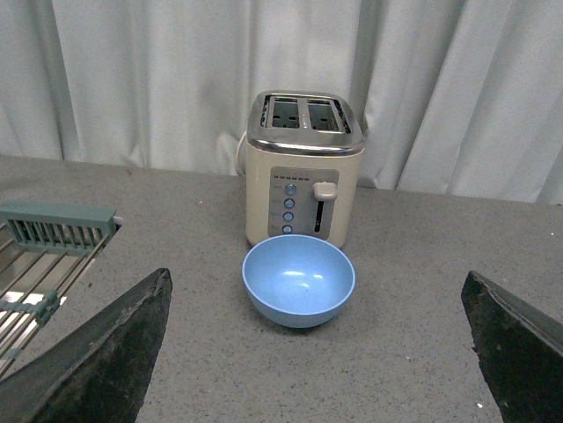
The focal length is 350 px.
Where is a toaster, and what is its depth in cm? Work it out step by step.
Pixel: (303, 141)
Edges: (246, 166), (359, 171)
Apparent size = sqrt((359 - 246)**2 + (171 - 166)**2) = 113 px
Physical size ~ 14.3 cm
Distance from the camera = focal length * physical size / apparent size = 350 * 14.3 / 113 = 44.3 cm
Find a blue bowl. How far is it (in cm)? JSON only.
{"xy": [300, 279], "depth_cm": 47.8}
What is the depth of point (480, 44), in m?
0.546
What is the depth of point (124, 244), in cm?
53.3
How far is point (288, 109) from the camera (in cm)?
55.3
